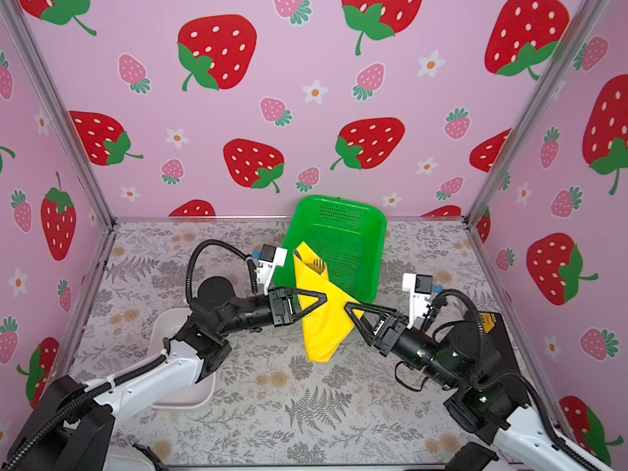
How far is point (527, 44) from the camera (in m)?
0.878
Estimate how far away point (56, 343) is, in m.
0.995
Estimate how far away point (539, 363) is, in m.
0.976
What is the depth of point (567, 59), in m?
0.865
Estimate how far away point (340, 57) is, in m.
0.899
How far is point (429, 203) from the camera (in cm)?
123.9
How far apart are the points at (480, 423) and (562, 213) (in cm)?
61.1
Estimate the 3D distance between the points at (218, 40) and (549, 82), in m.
0.788
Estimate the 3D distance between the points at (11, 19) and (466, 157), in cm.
117.2
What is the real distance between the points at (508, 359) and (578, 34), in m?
0.741
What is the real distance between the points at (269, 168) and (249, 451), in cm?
75.4
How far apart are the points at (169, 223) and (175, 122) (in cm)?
33.9
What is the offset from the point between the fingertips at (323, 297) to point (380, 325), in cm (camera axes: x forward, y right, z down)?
-6.2, 8.5, 4.0
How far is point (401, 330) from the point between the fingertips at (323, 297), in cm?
14.8
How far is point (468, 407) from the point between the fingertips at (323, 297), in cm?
27.5
